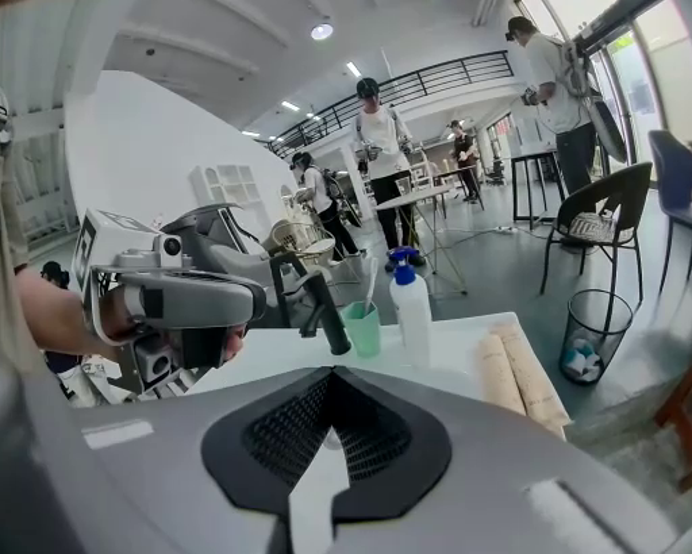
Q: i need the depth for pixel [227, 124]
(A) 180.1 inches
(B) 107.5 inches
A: B
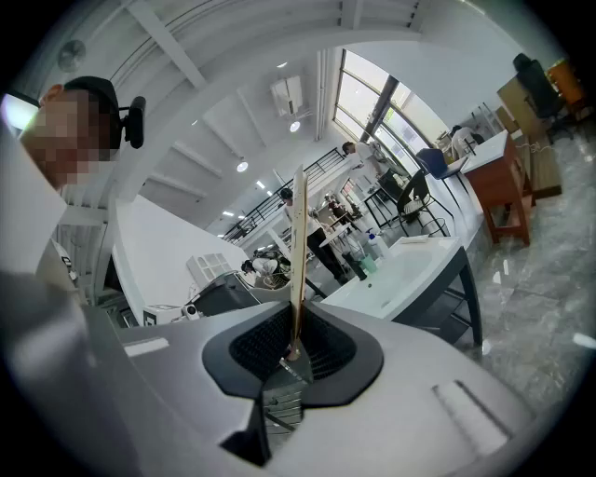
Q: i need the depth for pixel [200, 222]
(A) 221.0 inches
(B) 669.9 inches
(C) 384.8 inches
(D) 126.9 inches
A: A
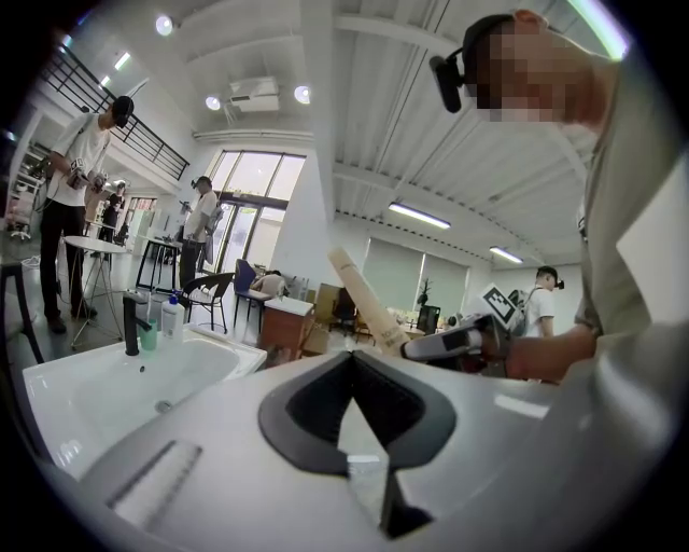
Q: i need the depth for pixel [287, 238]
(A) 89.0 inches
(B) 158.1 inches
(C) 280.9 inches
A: B
